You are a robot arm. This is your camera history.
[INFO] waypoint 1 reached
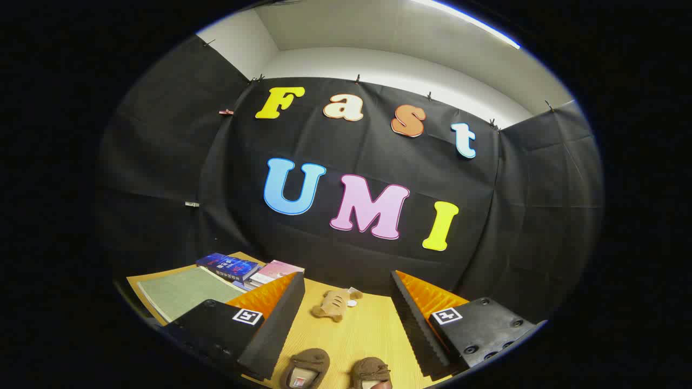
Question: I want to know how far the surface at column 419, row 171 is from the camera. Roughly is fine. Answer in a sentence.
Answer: The camera sees the surface at column 419, row 171 at a depth of 91 cm.

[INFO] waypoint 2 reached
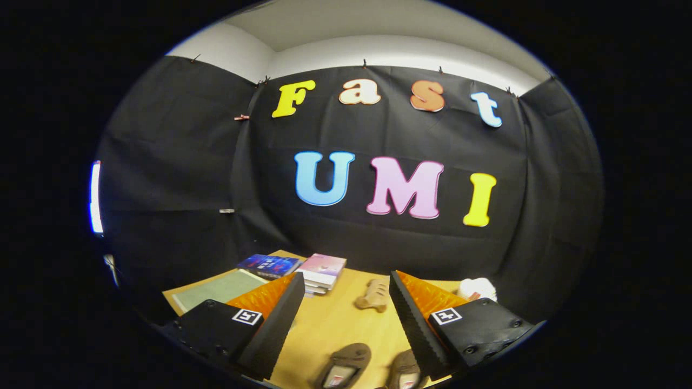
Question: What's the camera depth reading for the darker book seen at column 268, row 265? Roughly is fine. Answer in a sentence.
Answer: As far as I can tell, the darker book seen at column 268, row 265 is 68 cm from the camera.

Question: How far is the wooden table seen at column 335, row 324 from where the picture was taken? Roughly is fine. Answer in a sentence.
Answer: Measured from the camera, the wooden table seen at column 335, row 324 is 43 cm away.

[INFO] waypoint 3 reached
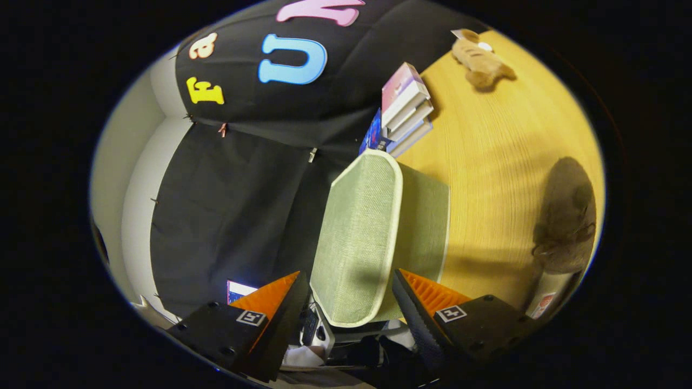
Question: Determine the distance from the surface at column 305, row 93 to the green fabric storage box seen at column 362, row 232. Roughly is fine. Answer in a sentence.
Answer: The distance from the surface at column 305, row 93 to the green fabric storage box seen at column 362, row 232 is 86 cm.

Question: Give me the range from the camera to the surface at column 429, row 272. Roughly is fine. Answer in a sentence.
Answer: Along the camera's viewing axis, the surface at column 429, row 272 is 25 cm out.

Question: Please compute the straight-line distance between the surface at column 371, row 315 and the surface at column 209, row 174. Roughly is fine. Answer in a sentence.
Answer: In the real scene, the surface at column 371, row 315 and the surface at column 209, row 174 are separated by 128 cm, point to point.

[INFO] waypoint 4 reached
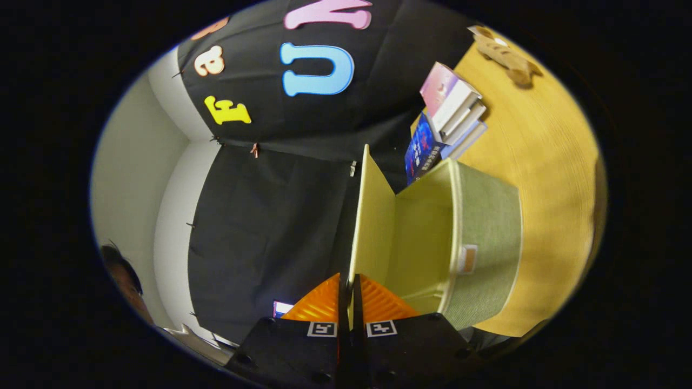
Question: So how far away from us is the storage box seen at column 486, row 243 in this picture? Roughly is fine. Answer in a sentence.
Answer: From the viewpoint of this photo, the storage box seen at column 486, row 243 is 17 cm away.

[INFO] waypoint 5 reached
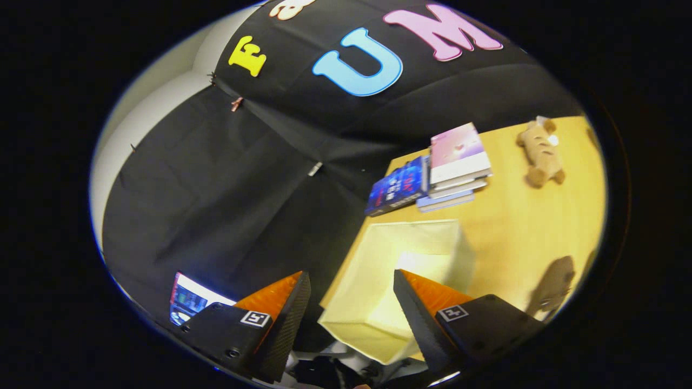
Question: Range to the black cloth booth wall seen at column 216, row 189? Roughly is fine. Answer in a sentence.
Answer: As far as I can tell, the black cloth booth wall seen at column 216, row 189 is 73 cm from the camera.

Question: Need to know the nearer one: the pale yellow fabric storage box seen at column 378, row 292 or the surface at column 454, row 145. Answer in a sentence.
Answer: Comparing how far the pale yellow fabric storage box seen at column 378, row 292 and the surface at column 454, row 145 are from the camera, the nearer is the pale yellow fabric storage box seen at column 378, row 292.

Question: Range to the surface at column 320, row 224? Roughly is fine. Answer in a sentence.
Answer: The range from the camera to the surface at column 320, row 224 is 98 cm.

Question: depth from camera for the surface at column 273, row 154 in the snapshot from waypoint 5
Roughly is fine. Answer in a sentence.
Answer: The range from the camera to the surface at column 273, row 154 in the snapshot from waypoint 5 is 94 cm.

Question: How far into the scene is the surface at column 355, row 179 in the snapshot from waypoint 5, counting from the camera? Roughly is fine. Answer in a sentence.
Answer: The picture puts the surface at column 355, row 179 in the snapshot from waypoint 5 at a depth of 112 cm.

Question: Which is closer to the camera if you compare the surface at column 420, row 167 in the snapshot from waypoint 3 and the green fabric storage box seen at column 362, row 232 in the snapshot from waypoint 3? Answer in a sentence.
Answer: Of the green fabric storage box seen at column 362, row 232 in the snapshot from waypoint 3 and the surface at column 420, row 167 in the snapshot from waypoint 3, the one nearer the lens is the green fabric storage box seen at column 362, row 232 in the snapshot from waypoint 3.

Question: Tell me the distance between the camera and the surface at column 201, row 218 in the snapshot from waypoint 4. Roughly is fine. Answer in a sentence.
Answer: From the lens, the surface at column 201, row 218 in the snapshot from waypoint 4 is about 96 cm away.

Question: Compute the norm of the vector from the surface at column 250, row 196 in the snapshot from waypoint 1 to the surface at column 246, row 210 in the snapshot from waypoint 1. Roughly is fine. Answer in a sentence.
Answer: The vector from the surface at column 250, row 196 in the snapshot from waypoint 1 to the surface at column 246, row 210 in the snapshot from waypoint 1 has a length of 10 cm.

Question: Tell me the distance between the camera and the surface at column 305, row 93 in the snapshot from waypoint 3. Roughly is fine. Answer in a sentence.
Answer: Looking through the camera, the surface at column 305, row 93 in the snapshot from waypoint 3 is about 71 cm away.

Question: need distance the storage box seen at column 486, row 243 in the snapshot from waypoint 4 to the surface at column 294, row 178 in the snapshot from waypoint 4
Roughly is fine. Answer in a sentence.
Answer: Taking depth into account, the storage box seen at column 486, row 243 in the snapshot from waypoint 4 and the surface at column 294, row 178 in the snapshot from waypoint 4 are 110 cm apart.

